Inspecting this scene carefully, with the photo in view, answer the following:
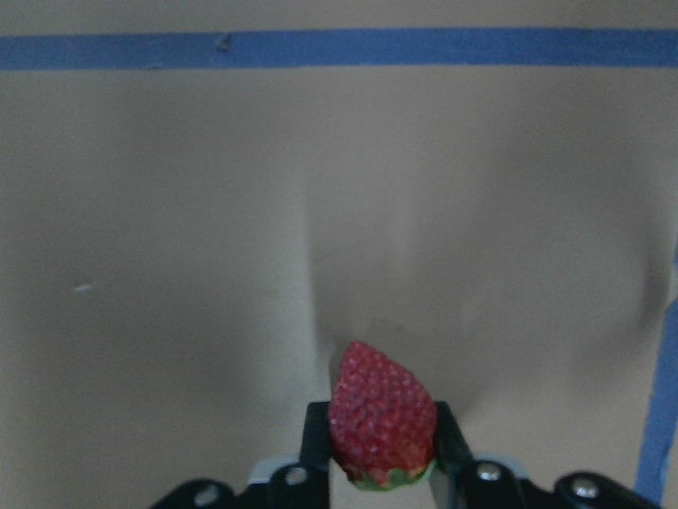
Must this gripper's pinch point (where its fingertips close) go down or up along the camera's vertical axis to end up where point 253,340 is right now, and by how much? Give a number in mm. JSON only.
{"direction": "up", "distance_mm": 30}

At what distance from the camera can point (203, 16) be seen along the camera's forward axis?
0.139 meters

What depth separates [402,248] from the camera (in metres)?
0.149

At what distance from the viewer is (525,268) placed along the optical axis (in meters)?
0.148

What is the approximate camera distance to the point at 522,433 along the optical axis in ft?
0.524

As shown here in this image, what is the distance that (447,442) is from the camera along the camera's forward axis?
131 mm

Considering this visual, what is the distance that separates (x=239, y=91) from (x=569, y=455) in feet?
0.506

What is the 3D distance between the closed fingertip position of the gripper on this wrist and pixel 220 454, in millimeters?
55

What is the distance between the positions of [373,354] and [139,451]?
0.094m

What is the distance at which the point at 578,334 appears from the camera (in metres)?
0.151

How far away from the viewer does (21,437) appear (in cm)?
17.5

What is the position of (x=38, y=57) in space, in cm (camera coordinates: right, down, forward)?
(-9.0, -5.9, 14.5)

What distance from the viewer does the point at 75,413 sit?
0.171 m

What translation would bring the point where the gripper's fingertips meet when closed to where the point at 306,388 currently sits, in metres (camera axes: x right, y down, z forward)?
(-0.023, -0.014, 0.001)

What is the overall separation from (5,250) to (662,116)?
20.3 centimetres

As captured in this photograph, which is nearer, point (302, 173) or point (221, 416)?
point (302, 173)

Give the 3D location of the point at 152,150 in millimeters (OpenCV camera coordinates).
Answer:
(-57, -32, 149)

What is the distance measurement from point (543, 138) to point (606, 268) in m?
0.043

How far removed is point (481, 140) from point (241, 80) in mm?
71

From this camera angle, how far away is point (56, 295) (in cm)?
16.2

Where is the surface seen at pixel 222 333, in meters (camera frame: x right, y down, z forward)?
(-0.038, 0.025, 0.160)

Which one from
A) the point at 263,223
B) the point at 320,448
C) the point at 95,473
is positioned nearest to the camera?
the point at 320,448

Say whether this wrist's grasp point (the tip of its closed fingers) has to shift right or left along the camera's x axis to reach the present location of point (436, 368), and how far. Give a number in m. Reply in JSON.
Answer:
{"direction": "right", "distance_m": 0.019}

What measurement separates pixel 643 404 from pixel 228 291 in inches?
5.35

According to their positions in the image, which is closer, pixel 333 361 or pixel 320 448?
pixel 320 448

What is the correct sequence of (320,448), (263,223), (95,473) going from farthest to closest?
(95,473) > (263,223) > (320,448)
